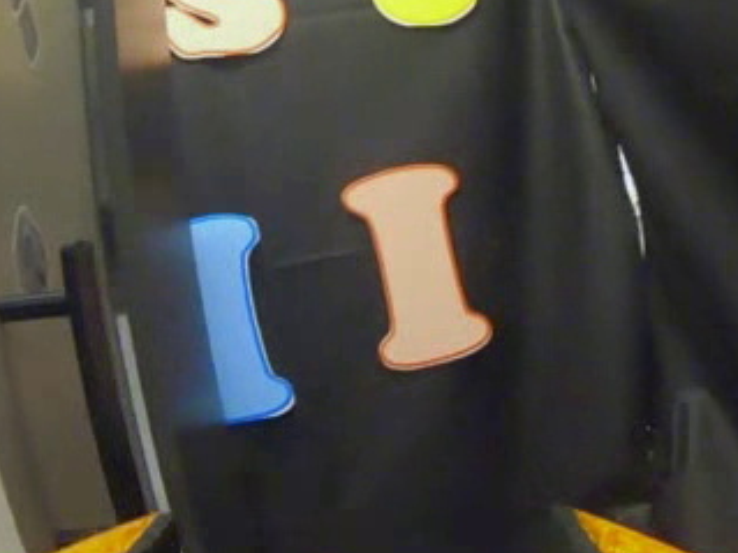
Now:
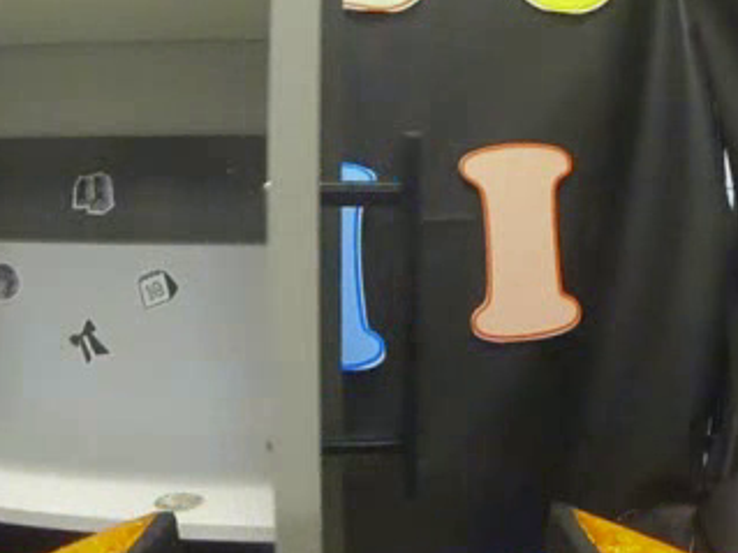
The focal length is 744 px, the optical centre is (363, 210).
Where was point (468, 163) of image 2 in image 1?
[351, 194]
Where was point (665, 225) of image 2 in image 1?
[567, 227]
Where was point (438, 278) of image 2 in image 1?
[337, 315]
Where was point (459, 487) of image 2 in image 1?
[388, 521]
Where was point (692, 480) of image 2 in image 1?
[642, 477]
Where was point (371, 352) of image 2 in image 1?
[278, 399]
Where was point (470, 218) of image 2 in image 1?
[361, 250]
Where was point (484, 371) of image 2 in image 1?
[399, 402]
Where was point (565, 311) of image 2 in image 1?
[475, 329]
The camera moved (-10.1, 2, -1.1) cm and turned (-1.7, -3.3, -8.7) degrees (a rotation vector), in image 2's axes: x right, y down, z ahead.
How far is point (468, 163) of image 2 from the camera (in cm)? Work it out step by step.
In image 1: (351, 194)
Lens distortion: small
With the camera's turn undone = (351, 194) rotated by (1.7, 3.3, 8.7) degrees = (398, 174)
Parallax in x = 398 − 468 = -70 px
Pixels from centre = 398 − 363 = 35 px
Depth = (focal length × move right − pixels from centre × move ahead) ÷ parallax = (744 × (-10.1) − 35 × (-1.1)) ÷ (-70) = (-7514.4 − (-38.5)) ÷ (-70) = -7475.9 ÷ (-70) = 106.8 cm
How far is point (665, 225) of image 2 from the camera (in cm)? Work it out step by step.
In image 1: (567, 227)
Lens distortion: too large to triangulate
Depth ≈ 108.4 cm
